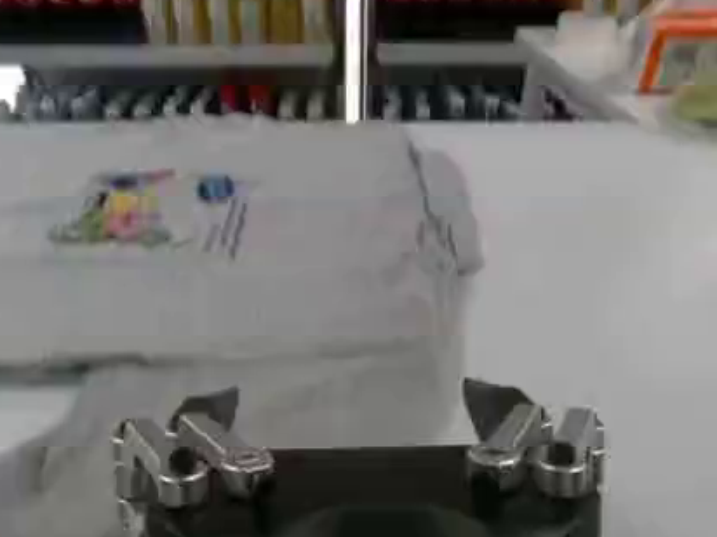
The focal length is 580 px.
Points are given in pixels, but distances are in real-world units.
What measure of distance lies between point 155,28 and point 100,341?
1.175 m

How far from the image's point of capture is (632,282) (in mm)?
410

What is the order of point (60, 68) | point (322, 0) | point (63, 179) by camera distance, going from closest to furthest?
1. point (63, 179)
2. point (322, 0)
3. point (60, 68)

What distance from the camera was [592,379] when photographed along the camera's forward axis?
1.073 feet

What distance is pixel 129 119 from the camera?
4.650 feet

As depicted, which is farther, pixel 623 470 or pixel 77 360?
pixel 77 360

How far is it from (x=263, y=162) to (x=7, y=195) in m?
0.232

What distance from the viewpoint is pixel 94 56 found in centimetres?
130.2

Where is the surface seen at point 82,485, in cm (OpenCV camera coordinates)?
(-12.8, 10.1, 26.0)

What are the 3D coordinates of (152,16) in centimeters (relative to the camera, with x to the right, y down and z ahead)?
(-46.8, -57.1, 129.2)

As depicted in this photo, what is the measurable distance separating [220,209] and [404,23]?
101.2cm

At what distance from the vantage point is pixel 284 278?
0.399 meters

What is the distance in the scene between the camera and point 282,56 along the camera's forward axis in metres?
1.321

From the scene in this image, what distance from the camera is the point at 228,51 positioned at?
1.304 meters

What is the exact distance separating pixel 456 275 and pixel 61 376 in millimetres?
260

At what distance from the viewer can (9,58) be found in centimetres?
130.6

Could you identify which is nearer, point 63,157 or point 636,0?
point 63,157

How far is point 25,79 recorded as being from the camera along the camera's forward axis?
1.571 metres

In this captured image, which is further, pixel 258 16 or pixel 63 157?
pixel 258 16

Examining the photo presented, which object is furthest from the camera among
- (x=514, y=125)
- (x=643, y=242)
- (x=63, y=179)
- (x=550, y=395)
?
(x=514, y=125)

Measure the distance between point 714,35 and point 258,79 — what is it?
1042mm

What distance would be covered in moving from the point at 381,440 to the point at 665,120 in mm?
615

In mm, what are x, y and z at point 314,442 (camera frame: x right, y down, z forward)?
(-22, 86, 284)
